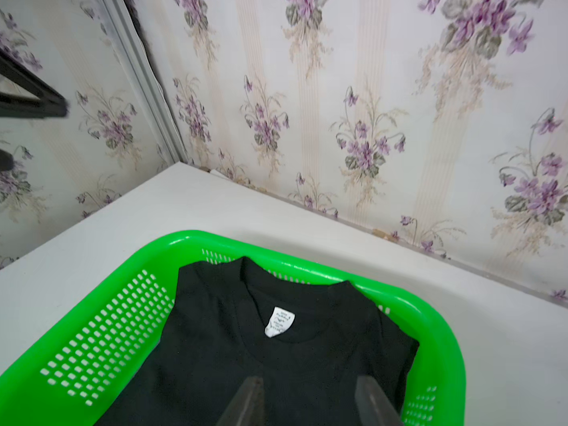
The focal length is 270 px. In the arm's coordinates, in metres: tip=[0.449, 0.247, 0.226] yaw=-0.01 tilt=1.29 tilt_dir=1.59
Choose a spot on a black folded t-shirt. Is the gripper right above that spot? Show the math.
Black folded t-shirt: at (208, 365)
Spot straight below the gripper: below the picture
Gap right in the picture ~ -0.119 m
Gap up in the picture ~ 0.089 m
Picture right, in the arm's axes = (cos(yaw), sin(yaw)) = (cos(-0.01), sin(-0.01)) = (1.000, -0.010)
Picture up, in the arm's axes = (-sin(yaw), cos(yaw)) = (0.010, 1.000)
Move = gap right * picture right + gap up * picture up = -0.119 * (1.000, -0.010) + 0.089 * (0.010, 1.000) = (-0.118, 0.090) m
New position = tip + move = (0.449, 0.247) + (-0.118, 0.090) = (0.331, 0.337) m
Length of the move = sqrt((-0.118)**2 + 0.090**2) = 0.148 m
Lined up (within 0.02 m)? 0.148 >= 0.02, so no
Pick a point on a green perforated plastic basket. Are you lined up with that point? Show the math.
Green perforated plastic basket: at (451, 352)
Spot straight below the gripper: below the picture
Gap right in the picture ~ 0.111 m
Gap up in the picture ~ 0.071 m
Picture right, in the arm's axes = (cos(yaw), sin(yaw)) = (cos(-0.01), sin(-0.01)) = (1.000, -0.010)
Picture up, in the arm's axes = (-sin(yaw), cos(yaw)) = (0.010, 1.000)
Move = gap right * picture right + gap up * picture up = 0.111 * (1.000, -0.010) + 0.071 * (0.010, 1.000) = (0.112, 0.070) m
New position = tip + move = (0.449, 0.247) + (0.112, 0.070) = (0.561, 0.317) m
Length of the move = sqrt(0.112**2 + 0.070**2) = 0.132 m
Lined up (within 0.02 m)? 0.132 >= 0.02, so no
